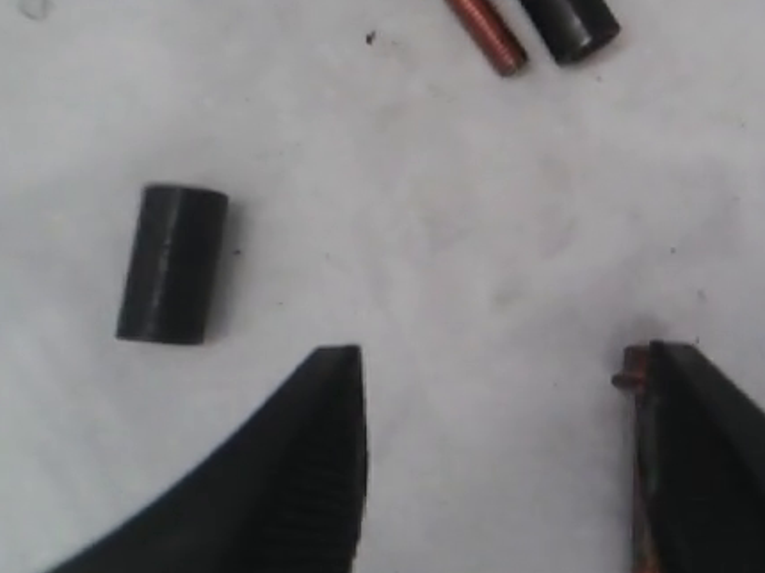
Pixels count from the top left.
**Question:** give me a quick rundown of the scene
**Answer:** A pale, smudged surface with a few dark specks has some parts lying on it. There's a black cylinder on the left, another black cylinder beside a reddish threaded rod at the top edge, and a reddish-brown rod-like part at the lower right. Two dark, blurry gripper fingers come in from the bottom, with the right one partly covering that lower part.

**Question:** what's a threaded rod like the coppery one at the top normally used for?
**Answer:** It's normally used to fasten or join parts together, usually with nuts or a threaded hole.

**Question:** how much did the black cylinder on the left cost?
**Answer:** Can't tell from the photo.

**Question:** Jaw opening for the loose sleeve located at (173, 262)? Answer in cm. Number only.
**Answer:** 1.8

